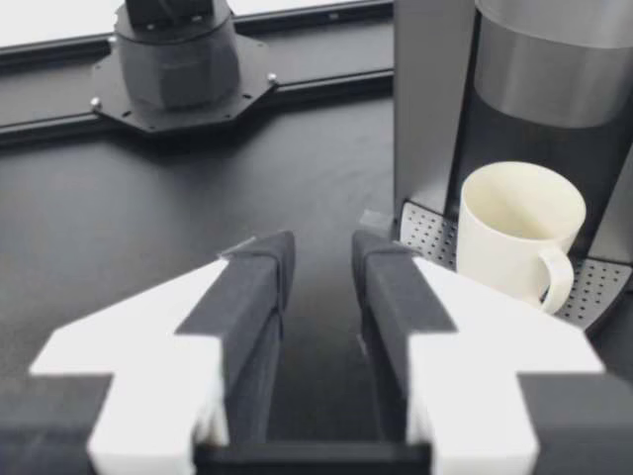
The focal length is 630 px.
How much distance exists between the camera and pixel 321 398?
45.0 centimetres

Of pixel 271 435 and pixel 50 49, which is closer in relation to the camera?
pixel 271 435

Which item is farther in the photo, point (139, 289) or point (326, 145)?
point (326, 145)

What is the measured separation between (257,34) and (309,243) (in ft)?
1.170

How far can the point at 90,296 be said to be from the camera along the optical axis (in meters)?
0.527

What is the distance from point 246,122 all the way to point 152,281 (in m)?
0.229

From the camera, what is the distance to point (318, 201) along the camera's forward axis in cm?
59.1

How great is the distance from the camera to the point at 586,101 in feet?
1.056

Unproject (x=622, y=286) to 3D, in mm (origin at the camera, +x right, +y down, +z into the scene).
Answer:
(231, 29, 471)

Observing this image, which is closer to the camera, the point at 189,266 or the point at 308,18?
the point at 189,266

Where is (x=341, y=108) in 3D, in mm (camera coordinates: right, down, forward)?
(31, -152, 693)

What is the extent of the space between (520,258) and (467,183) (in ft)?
0.202

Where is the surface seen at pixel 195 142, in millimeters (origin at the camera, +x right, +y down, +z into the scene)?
(-123, -109, 660)

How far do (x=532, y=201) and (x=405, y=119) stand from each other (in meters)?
0.113

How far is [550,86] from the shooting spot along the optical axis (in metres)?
0.320

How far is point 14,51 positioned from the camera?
2.503ft

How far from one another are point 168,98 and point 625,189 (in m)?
0.422

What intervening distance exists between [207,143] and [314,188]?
0.440ft

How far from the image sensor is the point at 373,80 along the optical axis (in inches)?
27.76

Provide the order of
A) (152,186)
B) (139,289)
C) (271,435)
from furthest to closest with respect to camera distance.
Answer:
(152,186) > (139,289) > (271,435)

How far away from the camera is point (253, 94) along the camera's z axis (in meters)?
0.658

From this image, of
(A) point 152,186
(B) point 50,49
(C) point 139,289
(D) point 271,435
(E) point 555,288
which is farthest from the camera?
(B) point 50,49

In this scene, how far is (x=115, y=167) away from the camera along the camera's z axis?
0.636m
